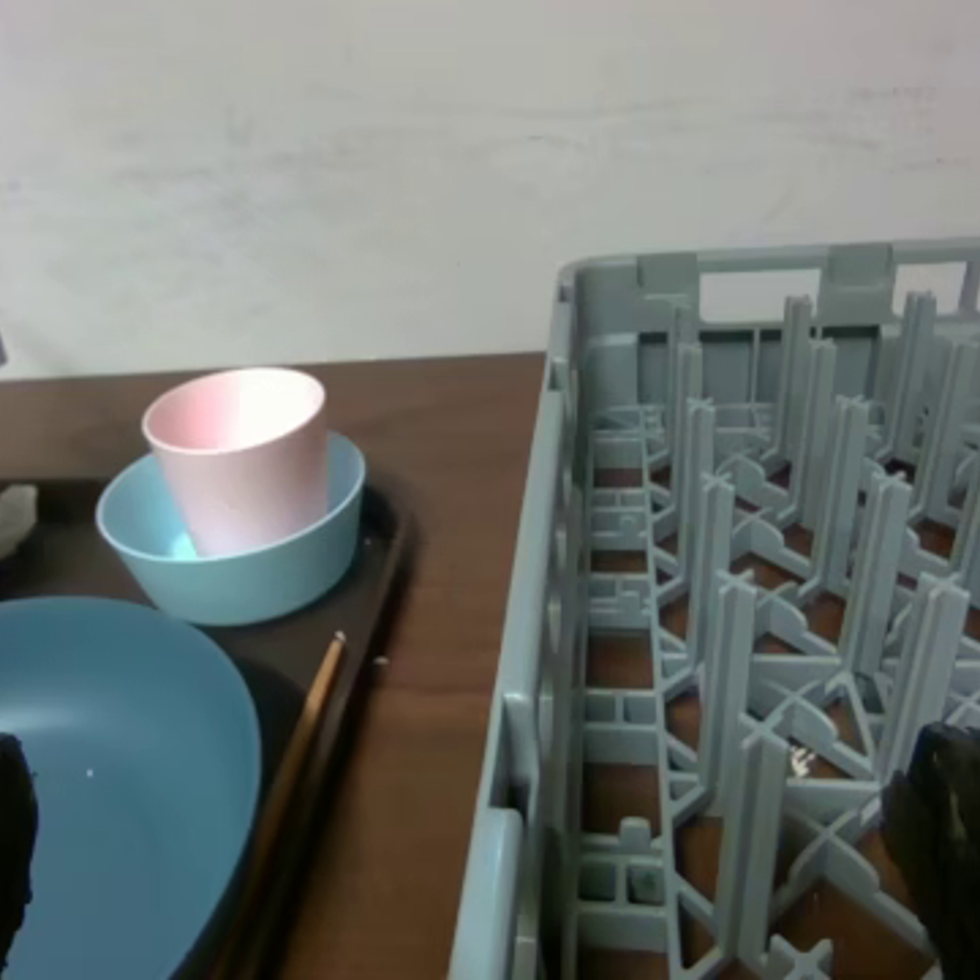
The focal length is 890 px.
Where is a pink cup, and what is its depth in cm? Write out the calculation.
Location: (268, 450)
Edges: (167, 484), (324, 431)
Size in the image = sqrt((324 - 167)^2 + (484 - 431)^2) = 166 px
Actual size: about 6.7 cm
Distance = focal length * actual size / size in the image = 890 * 6.7 / 166 = 35.9 cm
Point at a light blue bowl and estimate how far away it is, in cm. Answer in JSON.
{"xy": [230, 589], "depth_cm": 36.0}
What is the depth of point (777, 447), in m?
0.442
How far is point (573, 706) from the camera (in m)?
0.281
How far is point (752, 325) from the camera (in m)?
0.460
